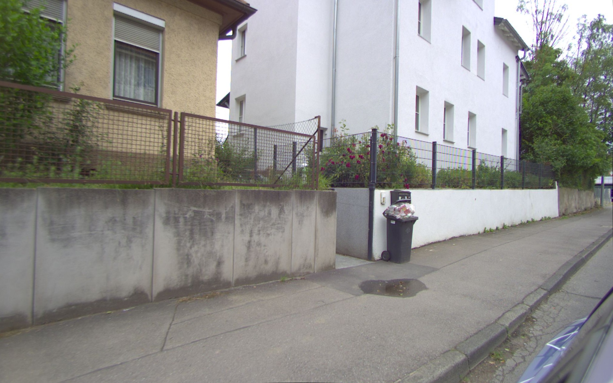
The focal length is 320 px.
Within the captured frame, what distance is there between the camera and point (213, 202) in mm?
3965

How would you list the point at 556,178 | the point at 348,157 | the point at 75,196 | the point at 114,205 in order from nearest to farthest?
the point at 75,196 < the point at 114,205 < the point at 348,157 < the point at 556,178

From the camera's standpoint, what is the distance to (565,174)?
55.3 feet

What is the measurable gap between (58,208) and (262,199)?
89.1 inches

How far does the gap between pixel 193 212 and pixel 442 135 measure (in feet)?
30.6

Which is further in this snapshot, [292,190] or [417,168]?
[417,168]

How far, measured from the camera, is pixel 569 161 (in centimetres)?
1649

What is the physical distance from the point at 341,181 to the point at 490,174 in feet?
23.0

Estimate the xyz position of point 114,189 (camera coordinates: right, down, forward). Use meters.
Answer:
(-1.91, 0.02, 3.23)

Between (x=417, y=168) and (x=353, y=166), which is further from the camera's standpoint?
(x=417, y=168)

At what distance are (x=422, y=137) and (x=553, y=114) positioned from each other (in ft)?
42.9

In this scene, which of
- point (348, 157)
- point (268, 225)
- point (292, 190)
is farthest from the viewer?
point (348, 157)

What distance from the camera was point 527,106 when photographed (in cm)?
1888

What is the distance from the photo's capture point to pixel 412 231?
236 inches

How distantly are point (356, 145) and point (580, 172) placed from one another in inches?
805

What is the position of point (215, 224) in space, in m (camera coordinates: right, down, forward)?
(-1.09, 0.45, 3.98)

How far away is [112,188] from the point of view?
10.6 feet

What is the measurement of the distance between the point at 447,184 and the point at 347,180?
3.43m

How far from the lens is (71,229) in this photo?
2993 mm

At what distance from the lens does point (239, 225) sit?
420 centimetres

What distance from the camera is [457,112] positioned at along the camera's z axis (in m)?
11.3

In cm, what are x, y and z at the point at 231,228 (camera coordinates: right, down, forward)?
(-91, 50, 410)

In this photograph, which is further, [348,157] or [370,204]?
[348,157]
